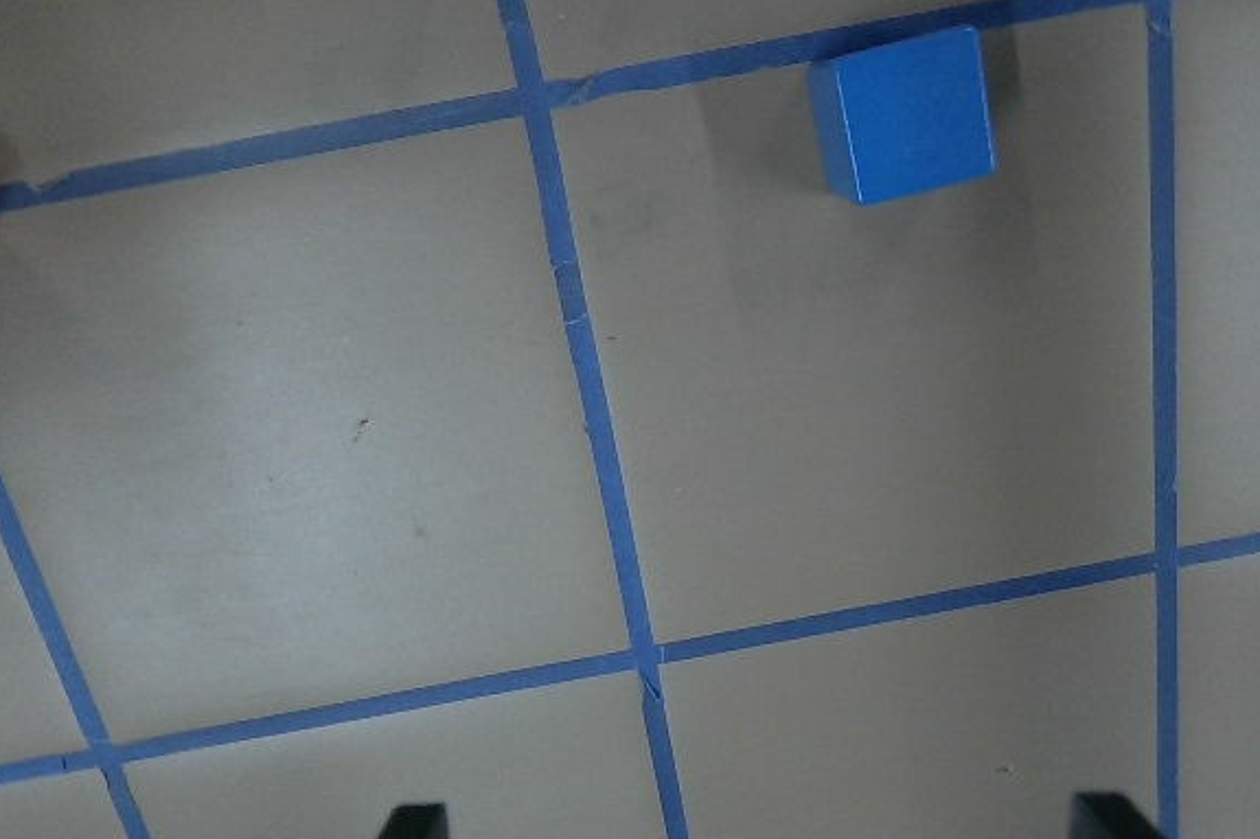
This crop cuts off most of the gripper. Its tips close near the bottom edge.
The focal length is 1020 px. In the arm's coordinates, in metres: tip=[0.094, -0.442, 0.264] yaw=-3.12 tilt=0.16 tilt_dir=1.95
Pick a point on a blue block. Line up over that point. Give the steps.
Blue block: at (899, 108)
Where the gripper would land: (669, 425)
Gap right in the image ~ 0.079 m
Gap up in the image ~ 0.120 m
Image right, in the arm's axes = (cos(yaw), sin(yaw)) = (cos(-3.12), sin(-3.12)) = (-1.000, -0.022)
Image up, in the arm's axes = (-sin(yaw), cos(yaw)) = (0.022, -1.000)
Move = gap right * image right + gap up * image up = 0.079 * (-1.000, -0.022) + 0.120 * (0.022, -1.000) = (-0.076, -0.122) m
Target = tip + move = (0.094, -0.442) + (-0.076, -0.122) = (0.018, -0.564) m
Distance to move = sqrt((-0.076)**2 + (-0.122)**2) = 0.144 m
Lined up before moving (within 0.02 m)? 0.144 >= 0.02, so no
